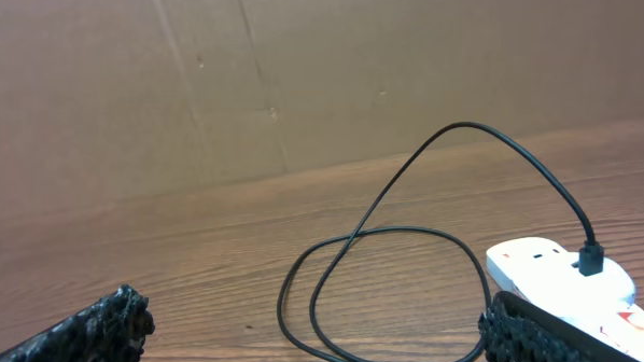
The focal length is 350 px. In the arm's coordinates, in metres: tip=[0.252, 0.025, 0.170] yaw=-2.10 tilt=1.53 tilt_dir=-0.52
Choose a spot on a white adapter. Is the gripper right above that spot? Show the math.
White adapter: pixel (602, 300)
Spot straight below the gripper: below the picture
Gap right in the picture ≈ 0.155 m
Gap up in the picture ≈ 0.097 m
Picture right, in the arm's axes = (cos(yaw), sin(yaw)) = (cos(-2.10), sin(-2.10)) = (-0.505, -0.863)
Picture up, in the arm's axes = (-sin(yaw), cos(yaw)) = (0.863, -0.505)
Move = gap right * picture right + gap up * picture up = 0.155 * (-0.505, -0.863) + 0.097 * (0.863, -0.505) = (0.005, -0.183) m
New position = tip + move = (0.252, 0.025) + (0.005, -0.183) = (0.257, -0.158) m
Distance to move = sqrt(0.005^2 + (-0.183)^2) = 0.183 m
Lined up (within 0.02 m)? 0.183 >= 0.02, so no
